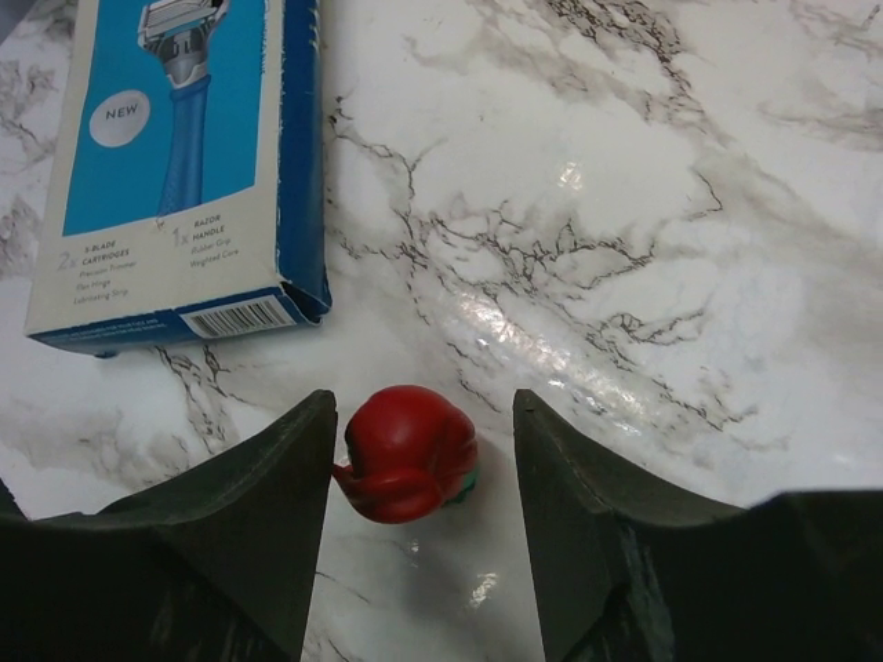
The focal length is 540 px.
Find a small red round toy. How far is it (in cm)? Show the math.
Location: (407, 453)
Opposite edges: (340, 486), (468, 418)
Span in pixels = √((468 - 340)² + (486 - 418)²) = 145 px
Physical span ≈ 3.6 cm
Depth = focal length · physical span / span in pixels = 540 · 3.6 / 145 = 13.4 cm
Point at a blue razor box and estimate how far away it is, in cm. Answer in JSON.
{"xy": [181, 166], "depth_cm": 21.0}
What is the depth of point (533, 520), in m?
0.119
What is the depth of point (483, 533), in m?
0.167
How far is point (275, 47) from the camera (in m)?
0.210
